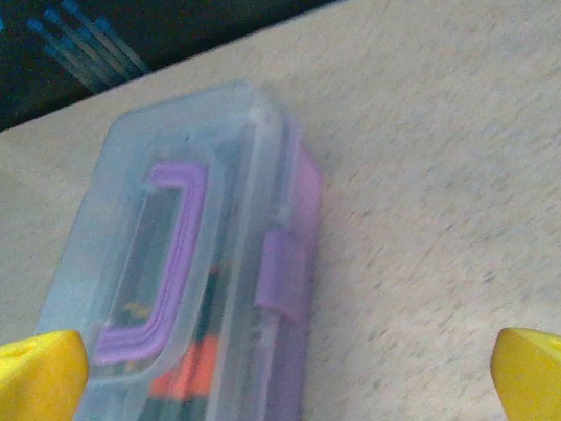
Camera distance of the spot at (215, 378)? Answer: 21.8 centimeters, roughly.
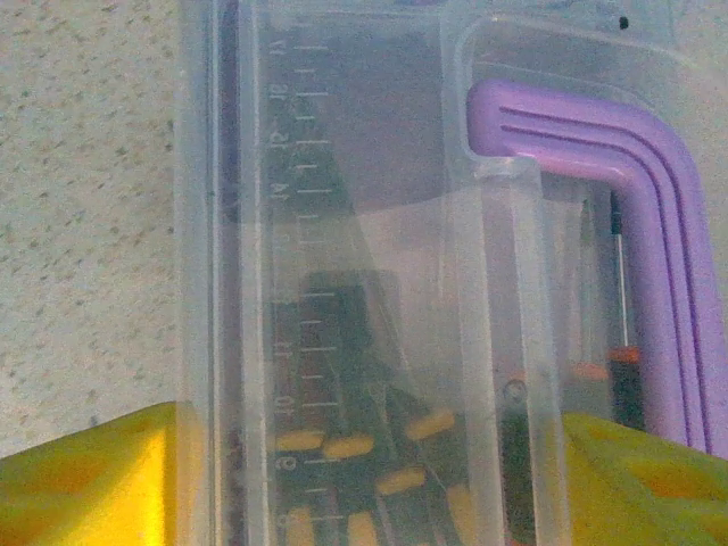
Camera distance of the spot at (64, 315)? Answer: 19.8 centimeters, roughly.
